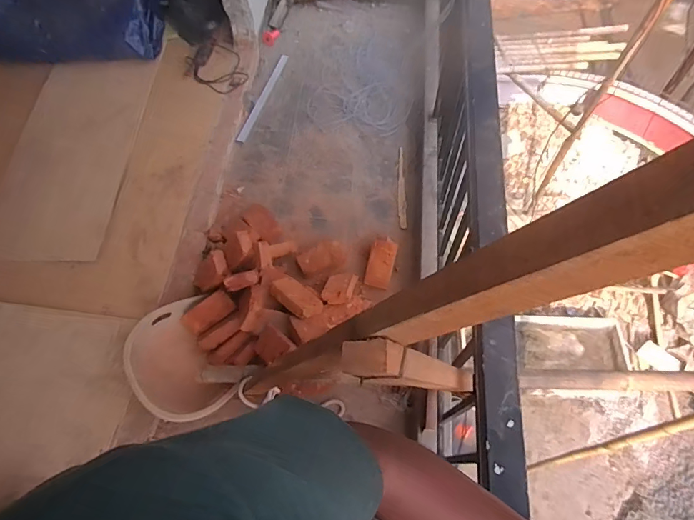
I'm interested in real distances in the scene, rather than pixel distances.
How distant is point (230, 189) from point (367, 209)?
2.082 ft

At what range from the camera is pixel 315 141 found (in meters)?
2.044

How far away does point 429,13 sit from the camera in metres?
2.140

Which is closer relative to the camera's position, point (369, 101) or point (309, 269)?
point (309, 269)

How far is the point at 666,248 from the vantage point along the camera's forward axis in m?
0.217

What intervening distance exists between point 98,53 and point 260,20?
0.841 metres

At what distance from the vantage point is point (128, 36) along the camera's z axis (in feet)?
6.608

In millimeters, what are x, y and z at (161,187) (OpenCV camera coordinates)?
(-839, -328, 1886)

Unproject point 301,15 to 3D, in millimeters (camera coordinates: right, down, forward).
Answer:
(-246, -1341, 2268)

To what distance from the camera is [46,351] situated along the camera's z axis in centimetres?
160.3

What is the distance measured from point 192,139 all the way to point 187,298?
823mm

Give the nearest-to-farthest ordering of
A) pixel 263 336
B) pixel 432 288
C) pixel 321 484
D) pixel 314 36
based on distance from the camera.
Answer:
1. pixel 321 484
2. pixel 432 288
3. pixel 263 336
4. pixel 314 36

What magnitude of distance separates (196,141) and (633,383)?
2051 millimetres

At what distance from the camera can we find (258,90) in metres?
2.146

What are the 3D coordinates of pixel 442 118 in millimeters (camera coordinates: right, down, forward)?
(399, -595, 1725)

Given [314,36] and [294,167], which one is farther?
[314,36]

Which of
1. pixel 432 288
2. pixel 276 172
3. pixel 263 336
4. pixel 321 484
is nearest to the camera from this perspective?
pixel 321 484

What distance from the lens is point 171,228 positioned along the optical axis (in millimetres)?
1796

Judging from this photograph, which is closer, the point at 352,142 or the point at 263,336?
the point at 263,336

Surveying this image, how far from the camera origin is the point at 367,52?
220.8 cm

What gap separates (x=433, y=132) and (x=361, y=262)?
2.163ft

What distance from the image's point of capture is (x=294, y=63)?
7.232 ft

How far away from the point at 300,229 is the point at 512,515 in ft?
5.056
